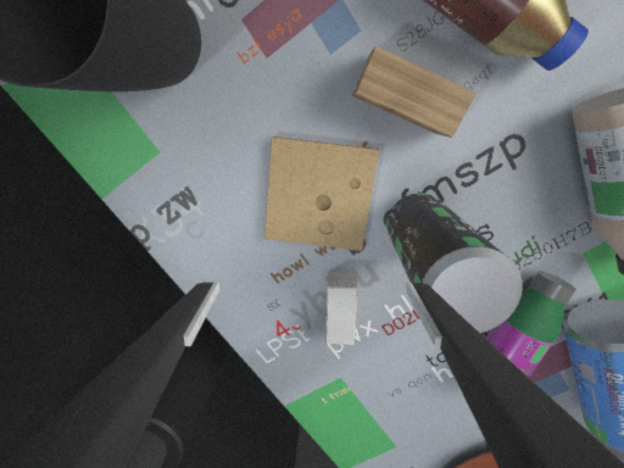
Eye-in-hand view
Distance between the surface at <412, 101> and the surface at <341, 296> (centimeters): 16.3cm
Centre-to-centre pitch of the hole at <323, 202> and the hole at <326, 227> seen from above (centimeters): 2.2cm
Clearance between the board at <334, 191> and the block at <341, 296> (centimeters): 2.5cm
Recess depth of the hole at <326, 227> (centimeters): 0.3cm
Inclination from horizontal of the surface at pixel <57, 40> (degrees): 86°
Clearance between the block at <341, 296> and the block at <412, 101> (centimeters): 13.8cm
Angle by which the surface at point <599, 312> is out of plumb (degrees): 0°
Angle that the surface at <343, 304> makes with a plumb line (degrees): 90°
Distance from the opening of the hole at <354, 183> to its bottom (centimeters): 0.3cm
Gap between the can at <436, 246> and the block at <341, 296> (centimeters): 4.5cm
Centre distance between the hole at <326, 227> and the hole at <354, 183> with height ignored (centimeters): 4.5cm
